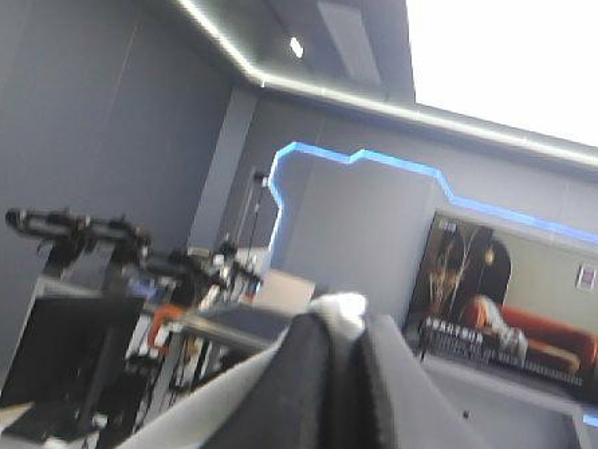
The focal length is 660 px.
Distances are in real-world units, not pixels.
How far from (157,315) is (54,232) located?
0.688 meters

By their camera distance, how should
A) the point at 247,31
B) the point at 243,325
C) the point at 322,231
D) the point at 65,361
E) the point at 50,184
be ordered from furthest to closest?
the point at 322,231
the point at 247,31
the point at 50,184
the point at 243,325
the point at 65,361

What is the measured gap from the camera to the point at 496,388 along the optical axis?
18.474ft

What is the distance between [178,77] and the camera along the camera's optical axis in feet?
17.950

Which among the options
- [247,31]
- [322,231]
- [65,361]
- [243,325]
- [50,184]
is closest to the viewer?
[65,361]

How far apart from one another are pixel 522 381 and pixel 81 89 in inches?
164.71

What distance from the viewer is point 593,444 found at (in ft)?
17.794

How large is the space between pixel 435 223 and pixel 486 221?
0.465 metres

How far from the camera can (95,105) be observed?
4392mm

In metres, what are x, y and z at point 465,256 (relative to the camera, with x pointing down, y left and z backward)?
(0.294, -1.524, -6.005)

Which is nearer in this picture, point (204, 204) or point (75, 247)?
point (75, 247)

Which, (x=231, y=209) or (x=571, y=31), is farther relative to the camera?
(x=231, y=209)

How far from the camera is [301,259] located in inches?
249.45

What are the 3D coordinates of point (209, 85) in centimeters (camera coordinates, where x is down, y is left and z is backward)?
(-129.3, 82.4, -612.7)

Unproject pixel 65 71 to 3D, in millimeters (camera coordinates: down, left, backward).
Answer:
(-909, 1383, -3985)

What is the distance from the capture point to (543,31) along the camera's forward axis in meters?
3.456

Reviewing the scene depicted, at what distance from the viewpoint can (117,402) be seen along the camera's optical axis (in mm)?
3023

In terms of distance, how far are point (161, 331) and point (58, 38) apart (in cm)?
191.1

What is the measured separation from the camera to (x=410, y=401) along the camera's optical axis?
8.8 cm

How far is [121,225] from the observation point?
11.871 feet

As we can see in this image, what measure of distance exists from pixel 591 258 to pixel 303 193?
2707 mm

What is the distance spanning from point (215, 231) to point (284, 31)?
2385 millimetres

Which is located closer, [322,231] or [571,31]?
[571,31]
